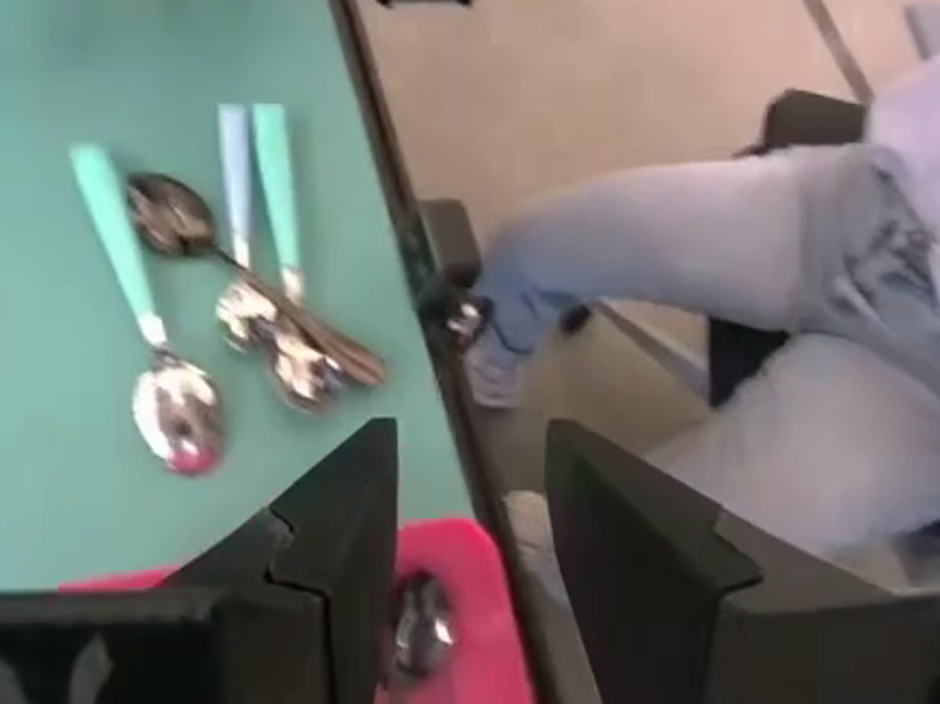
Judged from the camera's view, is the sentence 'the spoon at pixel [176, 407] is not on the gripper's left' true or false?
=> False
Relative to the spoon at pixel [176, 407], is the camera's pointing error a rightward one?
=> Yes
